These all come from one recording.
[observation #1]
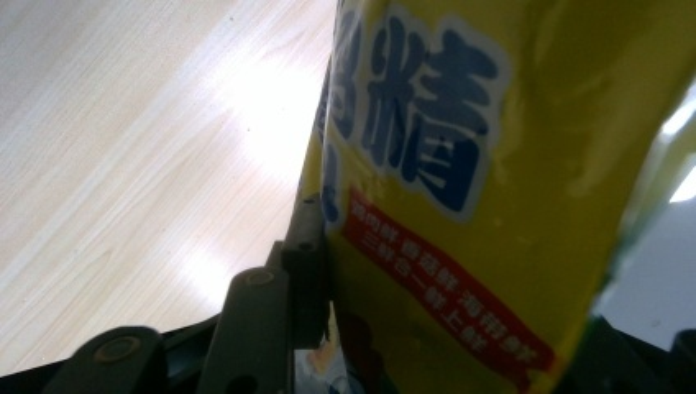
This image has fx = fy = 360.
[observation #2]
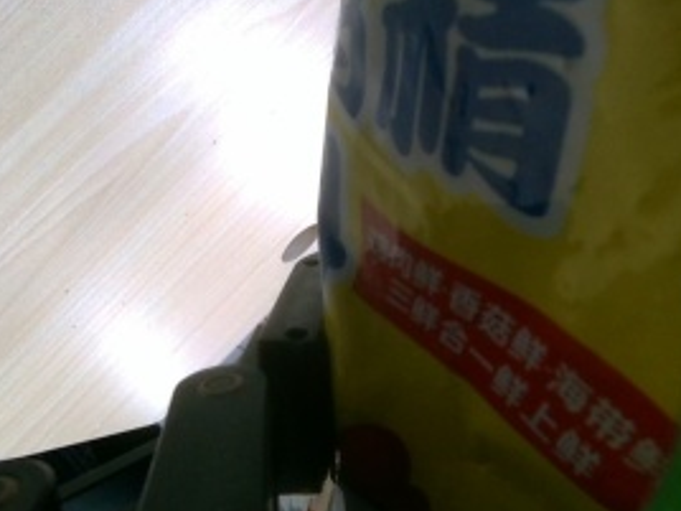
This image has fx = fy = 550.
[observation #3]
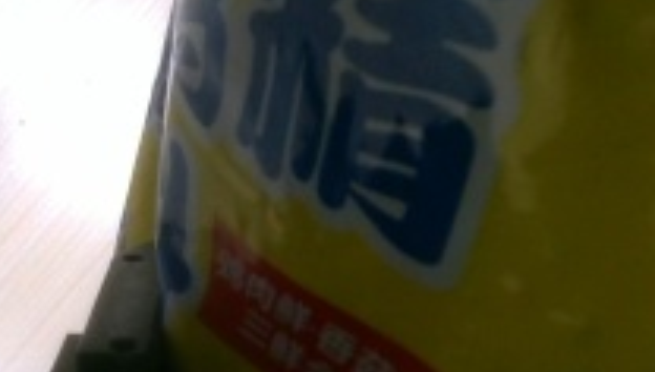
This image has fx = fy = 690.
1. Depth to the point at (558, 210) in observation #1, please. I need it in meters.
Around 0.047 m.
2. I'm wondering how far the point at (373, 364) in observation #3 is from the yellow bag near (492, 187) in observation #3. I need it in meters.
The distance is about 0.019 m.
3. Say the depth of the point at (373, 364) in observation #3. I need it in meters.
Around 0.063 m.
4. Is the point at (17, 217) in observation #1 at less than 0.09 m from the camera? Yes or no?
no
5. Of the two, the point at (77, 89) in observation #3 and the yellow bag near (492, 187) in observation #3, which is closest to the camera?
That's the yellow bag near (492, 187) in observation #3.
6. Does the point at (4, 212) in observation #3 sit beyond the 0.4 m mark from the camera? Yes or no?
no
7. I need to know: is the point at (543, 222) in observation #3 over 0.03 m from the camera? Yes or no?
yes
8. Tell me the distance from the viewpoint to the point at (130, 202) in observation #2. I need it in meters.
0.272 m, roughly.
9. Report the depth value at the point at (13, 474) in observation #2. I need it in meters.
That's 0.066 m.
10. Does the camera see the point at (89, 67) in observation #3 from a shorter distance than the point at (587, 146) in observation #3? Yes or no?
no
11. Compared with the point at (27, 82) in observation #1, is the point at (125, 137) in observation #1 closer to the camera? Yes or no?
no
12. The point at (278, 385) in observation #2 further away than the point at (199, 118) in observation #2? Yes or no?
no
